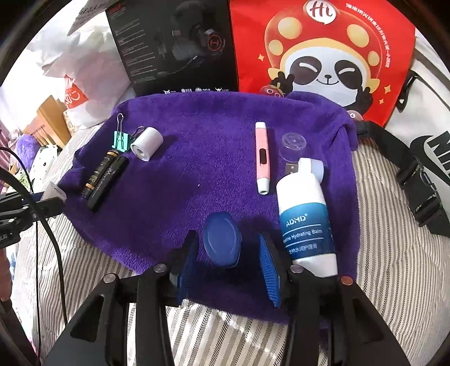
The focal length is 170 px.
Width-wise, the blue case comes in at 24 mm.
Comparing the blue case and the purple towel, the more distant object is the purple towel.
